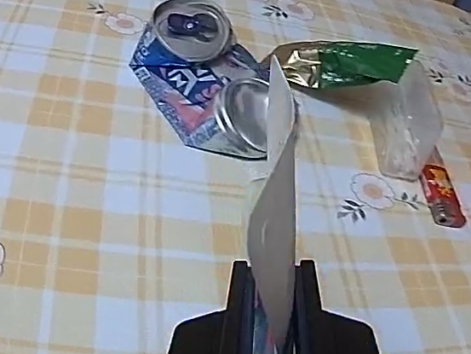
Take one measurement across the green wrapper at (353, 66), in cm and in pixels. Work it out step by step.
Physical size ≈ 9.0 cm
Edges: (281, 66), (407, 66)
Size in the image = 407 - 281 = 126 px
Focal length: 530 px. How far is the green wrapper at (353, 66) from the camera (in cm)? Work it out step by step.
Distance from the camera = focal length · physical size / size in the image = 530 · 9.0 / 126 = 37.9 cm
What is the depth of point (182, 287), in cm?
23.3
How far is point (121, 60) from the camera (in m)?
0.34
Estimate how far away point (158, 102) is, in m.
0.32
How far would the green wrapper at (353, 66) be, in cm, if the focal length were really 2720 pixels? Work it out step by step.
Distance from the camera = focal length · physical size / size in the image = 2720 · 9.0 / 126 = 194.3 cm
